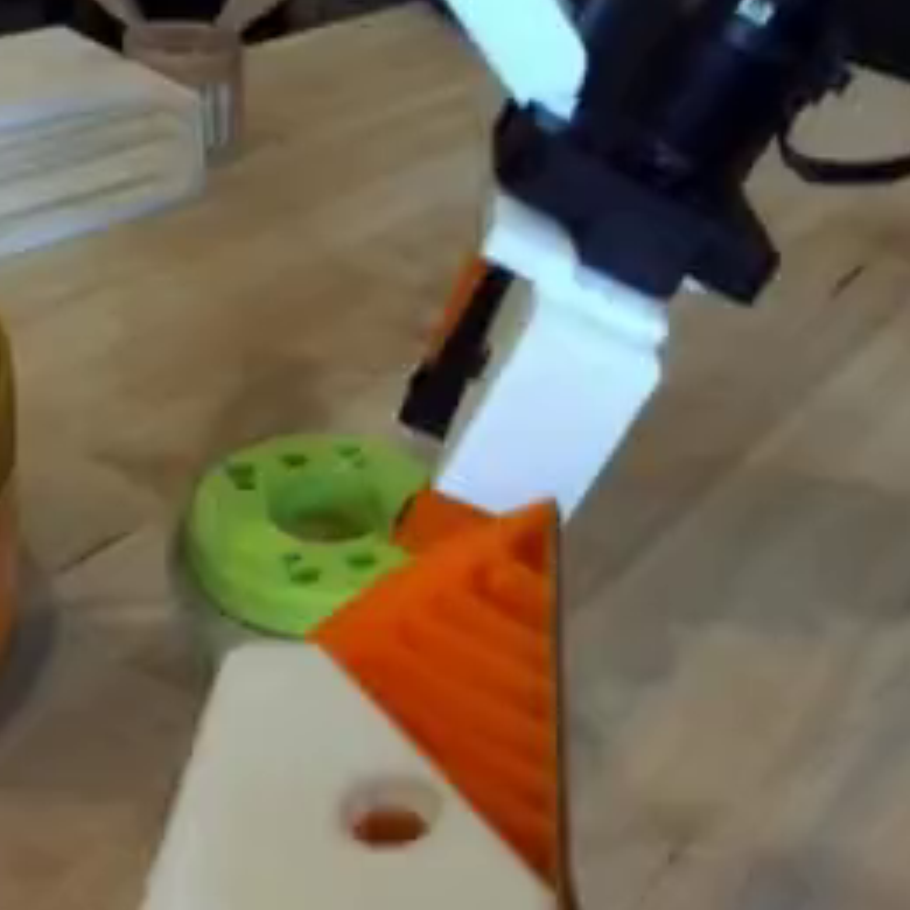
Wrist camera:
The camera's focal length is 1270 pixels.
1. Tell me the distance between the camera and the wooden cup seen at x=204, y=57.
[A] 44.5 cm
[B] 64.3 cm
B
